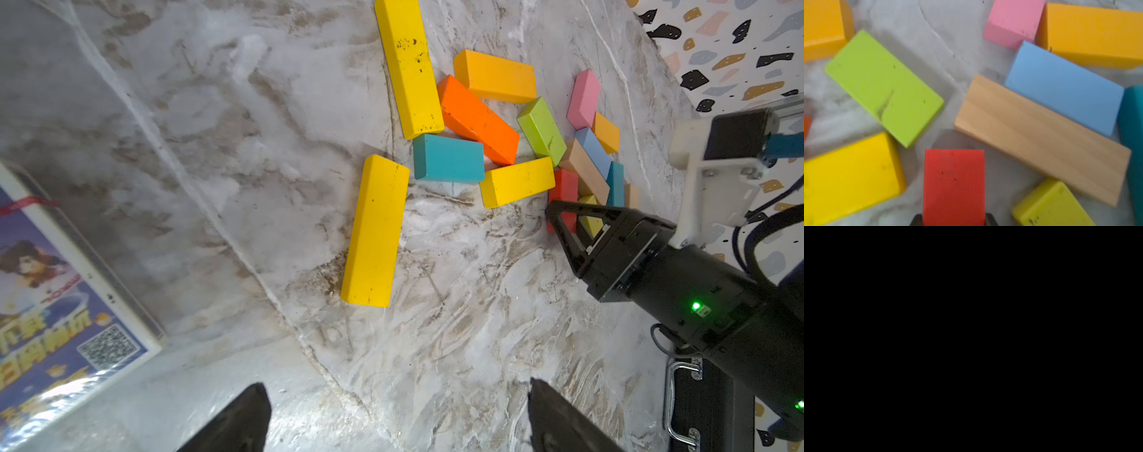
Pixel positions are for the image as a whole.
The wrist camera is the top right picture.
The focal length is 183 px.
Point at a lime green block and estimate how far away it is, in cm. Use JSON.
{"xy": [884, 88], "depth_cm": 9.5}
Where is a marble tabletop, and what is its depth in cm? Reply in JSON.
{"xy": [944, 28], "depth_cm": 11.7}
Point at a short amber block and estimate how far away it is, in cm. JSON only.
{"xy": [1095, 36], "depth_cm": 10.4}
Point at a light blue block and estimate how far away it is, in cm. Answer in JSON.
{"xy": [1064, 87], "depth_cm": 9.8}
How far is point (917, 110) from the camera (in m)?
0.094
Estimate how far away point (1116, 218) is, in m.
0.101
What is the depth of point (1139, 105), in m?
0.099
